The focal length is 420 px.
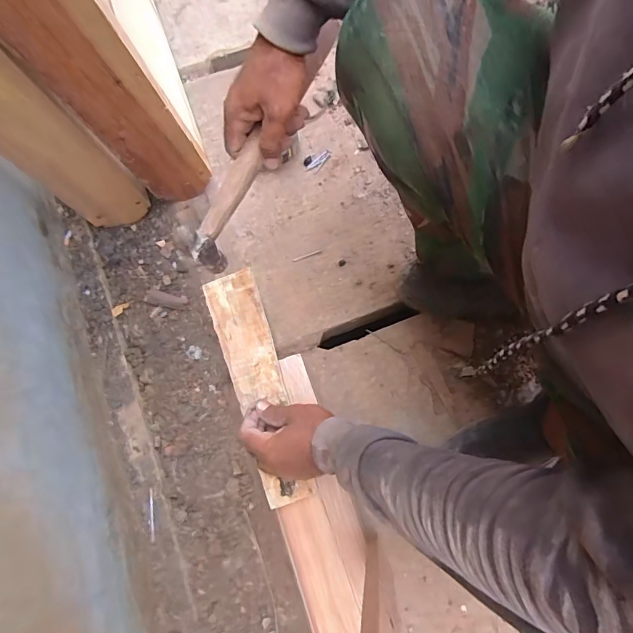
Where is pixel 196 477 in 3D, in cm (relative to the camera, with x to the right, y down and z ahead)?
(-18.5, 24.7, 64.3)

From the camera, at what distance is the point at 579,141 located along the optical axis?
222 mm

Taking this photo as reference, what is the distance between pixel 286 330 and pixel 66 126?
410 mm

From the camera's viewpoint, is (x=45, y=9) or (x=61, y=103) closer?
(x=45, y=9)

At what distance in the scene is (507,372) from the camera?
2.202ft

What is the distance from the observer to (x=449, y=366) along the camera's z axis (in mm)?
676

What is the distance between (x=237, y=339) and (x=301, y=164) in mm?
361

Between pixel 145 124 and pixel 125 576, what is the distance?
0.603 m

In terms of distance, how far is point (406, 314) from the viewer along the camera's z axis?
788 mm

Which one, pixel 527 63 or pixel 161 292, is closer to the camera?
pixel 527 63

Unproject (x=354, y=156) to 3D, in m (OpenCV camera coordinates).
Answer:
(0.072, -0.301, 0.787)

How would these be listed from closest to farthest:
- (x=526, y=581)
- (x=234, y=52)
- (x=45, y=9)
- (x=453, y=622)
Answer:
(x=526, y=581) < (x=45, y=9) < (x=453, y=622) < (x=234, y=52)

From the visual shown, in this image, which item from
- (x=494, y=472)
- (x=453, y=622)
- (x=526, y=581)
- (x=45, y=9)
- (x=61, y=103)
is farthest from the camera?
(x=453, y=622)

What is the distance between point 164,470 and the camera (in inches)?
26.49

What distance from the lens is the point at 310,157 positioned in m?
0.778

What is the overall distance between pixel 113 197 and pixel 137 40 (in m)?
0.486

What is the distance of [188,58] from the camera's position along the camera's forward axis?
85.0cm

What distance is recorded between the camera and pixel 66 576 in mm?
440

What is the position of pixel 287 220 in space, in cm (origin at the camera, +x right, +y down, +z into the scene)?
(-5.1, -17.1, 74.5)

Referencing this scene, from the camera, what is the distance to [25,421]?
463mm

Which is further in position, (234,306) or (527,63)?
(234,306)

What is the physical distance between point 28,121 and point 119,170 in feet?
0.457

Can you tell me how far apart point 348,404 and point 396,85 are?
1.489 feet
